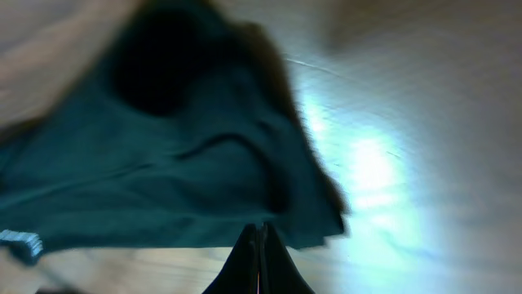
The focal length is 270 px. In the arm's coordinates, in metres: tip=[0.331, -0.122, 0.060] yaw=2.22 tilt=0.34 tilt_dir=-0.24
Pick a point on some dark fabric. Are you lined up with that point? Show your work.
Dark fabric: pixel (165, 160)
Where the gripper would land: (292, 135)
Gap right in the image ~ -0.087 m
Gap up in the image ~ -0.036 m
Image right, in the arm's axes = (cos(yaw), sin(yaw)) = (cos(2.22), sin(2.22)) = (-0.605, 0.797)
Image up, in the arm's axes = (-sin(yaw), cos(yaw)) = (-0.797, -0.605)
Move = gap right * image right + gap up * image up = -0.087 * (-0.605, 0.797) + (-0.036) * (-0.797, -0.605) = (0.081, -0.048) m
Goal = tip + move = (0.331, -0.122) + (0.081, -0.048) = (0.412, -0.170) m
Distance to move = sqrt(0.081**2 + (-0.048)**2) = 0.094 m
Lined up (within 0.02 m)? 0.094 >= 0.02, so no
